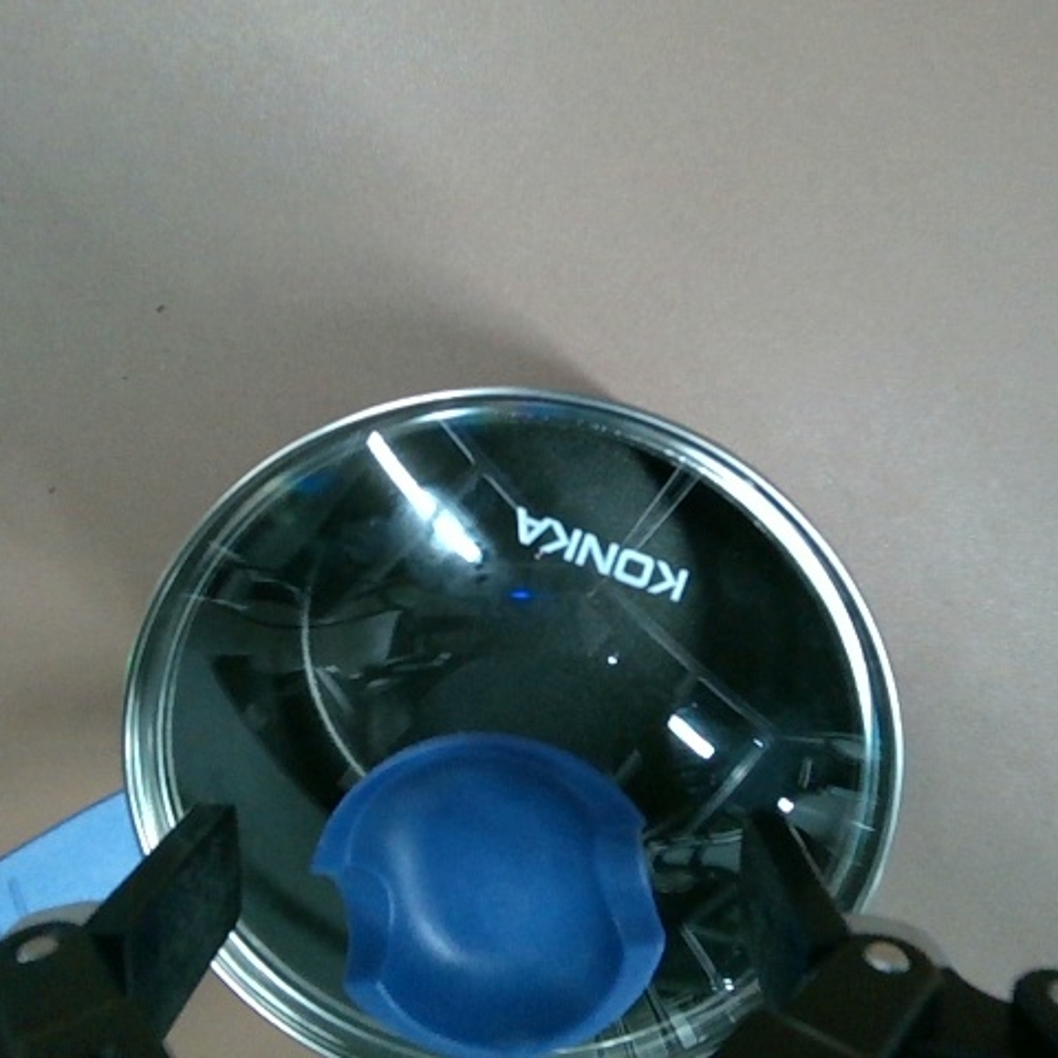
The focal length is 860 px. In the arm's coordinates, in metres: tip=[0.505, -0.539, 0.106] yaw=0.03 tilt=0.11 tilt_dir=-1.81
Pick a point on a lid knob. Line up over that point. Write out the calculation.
Lid knob: at (488, 918)
Where the gripper would land: (491, 861)
Gap right in the picture ≈ 0.001 m
Gap up in the picture ≈ 0.004 m
Picture right, in the arm's axes = (cos(yaw), sin(yaw)) = (cos(0.03), sin(0.03)) = (1.000, 0.030)
Picture up, in the arm's axes = (-sin(yaw), cos(yaw)) = (-0.030, 1.000)
Move = gap right * picture right + gap up * picture up = 0.001 * (1.000, 0.030) + 0.004 * (-0.030, 1.000) = (0.001, 0.004) m
Target = tip + move = (0.505, -0.539) + (0.001, 0.004) = (0.506, -0.535) m
Distance to move = sqrt(0.001^2 + 0.004^2) = 0.004 m
Lined up before moving (within 0.02 m)? 0.004 < 0.02, so yes
